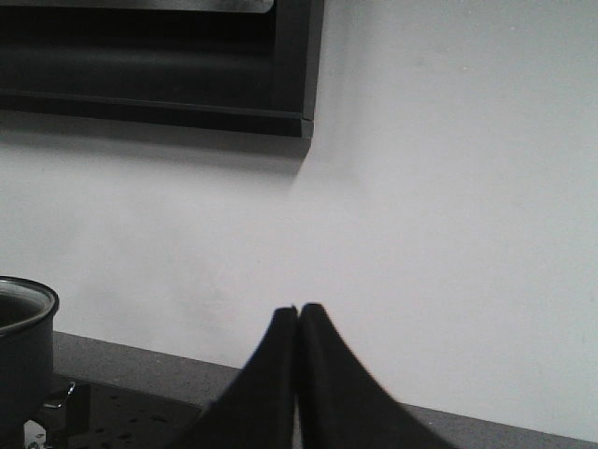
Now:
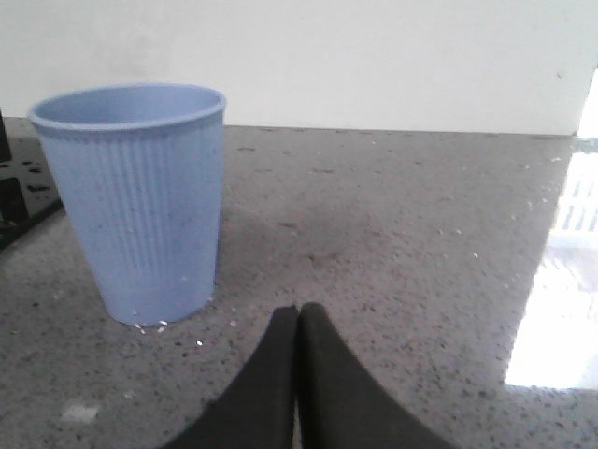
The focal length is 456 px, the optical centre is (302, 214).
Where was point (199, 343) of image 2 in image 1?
out of view
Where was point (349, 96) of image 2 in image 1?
[399, 366]
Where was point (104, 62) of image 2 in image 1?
[181, 306]
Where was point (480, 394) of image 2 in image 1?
out of view
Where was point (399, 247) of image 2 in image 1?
out of view
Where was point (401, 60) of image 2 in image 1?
[451, 343]
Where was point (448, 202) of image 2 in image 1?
out of view
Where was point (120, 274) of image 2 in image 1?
out of view
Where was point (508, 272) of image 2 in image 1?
out of view
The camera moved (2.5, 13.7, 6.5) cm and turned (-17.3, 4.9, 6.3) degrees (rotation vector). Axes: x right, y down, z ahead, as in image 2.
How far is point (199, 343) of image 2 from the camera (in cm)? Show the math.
Match in image 1: out of view, so can't triangulate
Depth ≈ 21.8 cm
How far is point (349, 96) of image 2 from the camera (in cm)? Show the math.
Match in image 1: (399, 366)
Lens distortion: small
Without the rotation = (399, 366) rotated by (17.3, -4.9, -6.3) degrees = (363, 214)
Disparity in y = 214 - 96 = 118 px
Pixels from centre = 214 - 214 = 0 px
Depth = (focal length × move down - pixels from centre × move ahead) / disparity = (456 × 13.7 - 0 × 6.5) / 118 = (6247.2 - 0) / 118 = 6247.2 / 118 = 52.9 cm
